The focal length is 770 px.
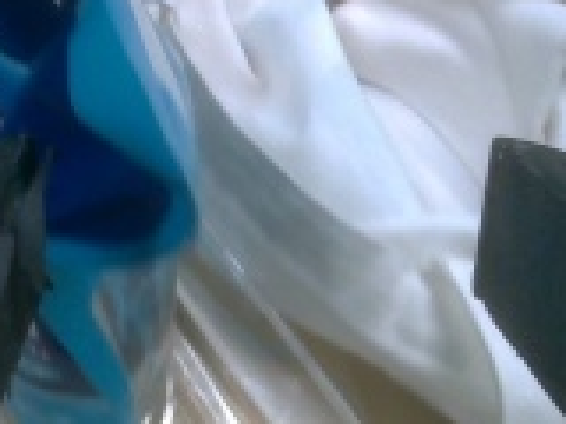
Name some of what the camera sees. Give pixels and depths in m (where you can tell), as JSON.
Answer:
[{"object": "tote bag", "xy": [507, 47], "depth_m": 0.351}, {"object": "pouch", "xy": [26, 30]}]

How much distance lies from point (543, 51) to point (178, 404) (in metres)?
0.204

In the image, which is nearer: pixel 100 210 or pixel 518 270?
pixel 518 270

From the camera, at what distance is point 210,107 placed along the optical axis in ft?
0.904

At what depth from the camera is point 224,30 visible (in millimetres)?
385

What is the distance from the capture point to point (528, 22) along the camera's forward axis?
336 millimetres

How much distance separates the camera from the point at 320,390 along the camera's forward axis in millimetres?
312

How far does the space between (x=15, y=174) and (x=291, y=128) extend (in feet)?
0.760

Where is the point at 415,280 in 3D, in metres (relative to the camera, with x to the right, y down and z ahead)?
(0.043, 0.022, 0.266)

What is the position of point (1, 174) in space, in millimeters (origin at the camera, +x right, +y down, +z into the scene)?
(-32, -4, 84)

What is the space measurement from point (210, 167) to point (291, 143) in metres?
0.040

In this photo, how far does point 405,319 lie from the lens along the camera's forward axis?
26.4 cm

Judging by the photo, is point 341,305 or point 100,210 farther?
point 341,305

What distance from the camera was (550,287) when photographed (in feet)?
0.301

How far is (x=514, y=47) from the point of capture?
1.129 ft

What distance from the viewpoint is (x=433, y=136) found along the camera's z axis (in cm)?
38.6

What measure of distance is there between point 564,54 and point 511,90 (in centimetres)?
3.8
